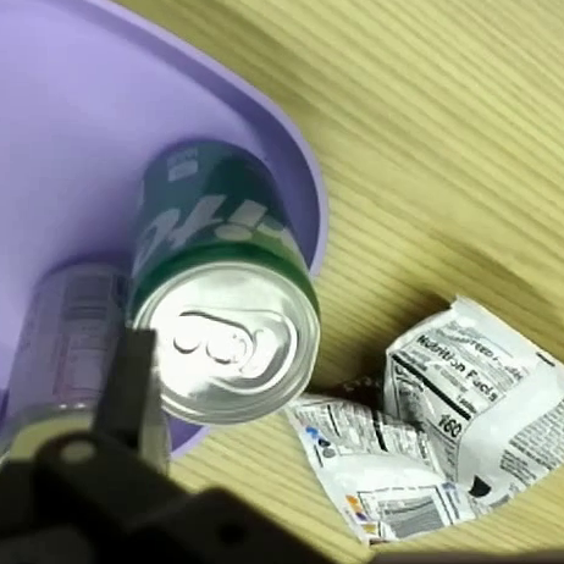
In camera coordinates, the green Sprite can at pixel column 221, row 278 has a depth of 242 millimeters.
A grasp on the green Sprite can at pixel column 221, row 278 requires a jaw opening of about 52 millimeters.
